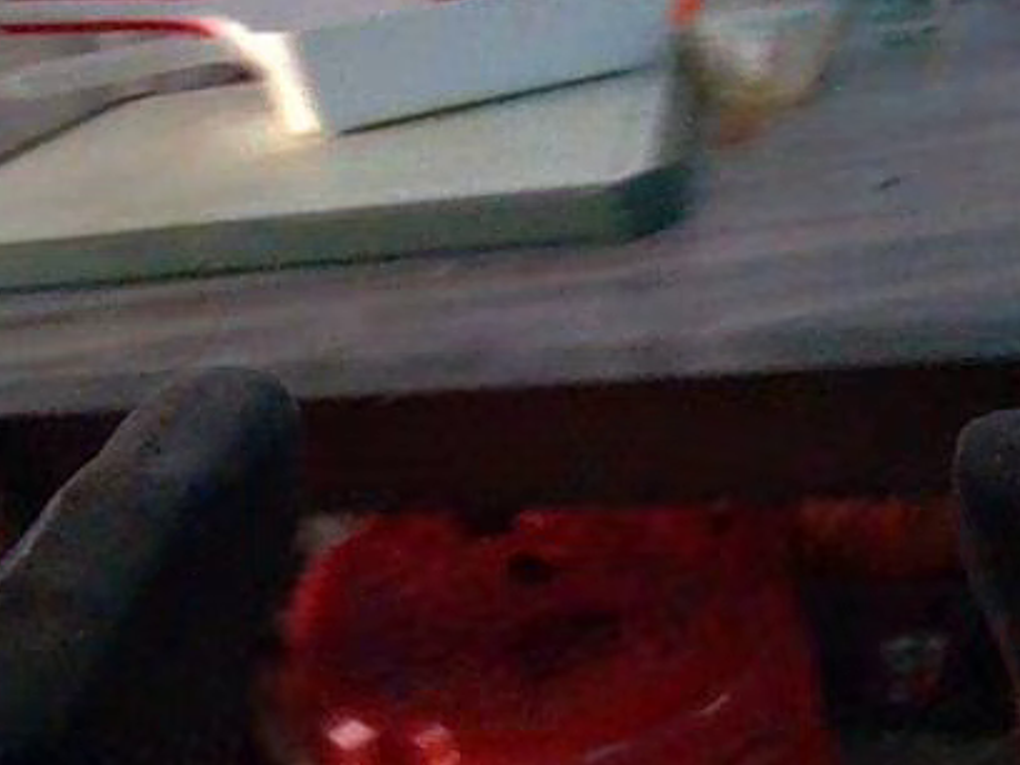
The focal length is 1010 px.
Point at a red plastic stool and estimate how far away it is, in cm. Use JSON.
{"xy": [551, 708], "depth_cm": 54.6}
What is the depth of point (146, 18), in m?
0.490
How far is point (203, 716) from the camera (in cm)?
7.6
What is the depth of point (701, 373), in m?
0.317
